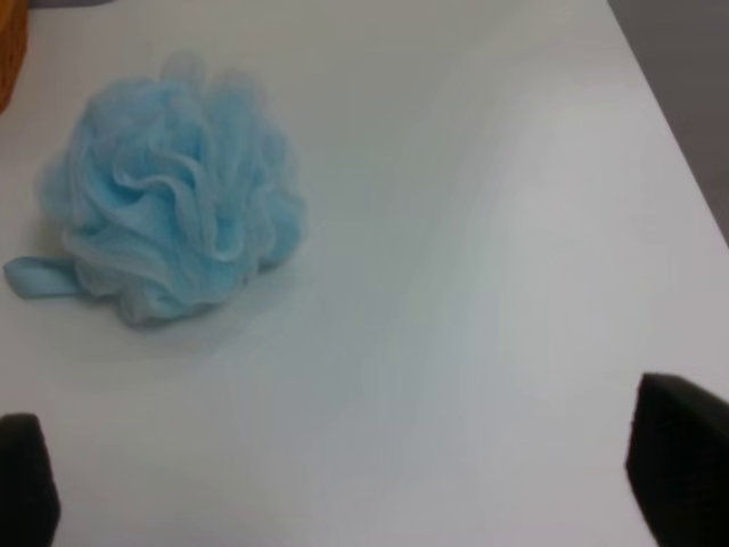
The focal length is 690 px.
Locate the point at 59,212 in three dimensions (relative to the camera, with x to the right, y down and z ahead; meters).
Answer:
(-0.130, -0.027, 0.291)

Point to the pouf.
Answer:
(171, 227)

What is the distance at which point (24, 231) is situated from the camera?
0.359 metres

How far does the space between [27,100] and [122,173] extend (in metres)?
0.197

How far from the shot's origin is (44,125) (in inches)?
16.24

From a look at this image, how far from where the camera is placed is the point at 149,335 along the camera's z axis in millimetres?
328

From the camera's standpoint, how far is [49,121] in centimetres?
41.6

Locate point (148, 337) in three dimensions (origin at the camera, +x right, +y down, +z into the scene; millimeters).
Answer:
(-105, 28, 327)

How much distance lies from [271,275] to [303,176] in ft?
0.248

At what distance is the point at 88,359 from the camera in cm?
31.9

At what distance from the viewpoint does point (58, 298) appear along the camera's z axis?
13.35 inches

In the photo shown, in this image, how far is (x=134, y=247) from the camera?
28.4 centimetres

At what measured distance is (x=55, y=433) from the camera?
295mm
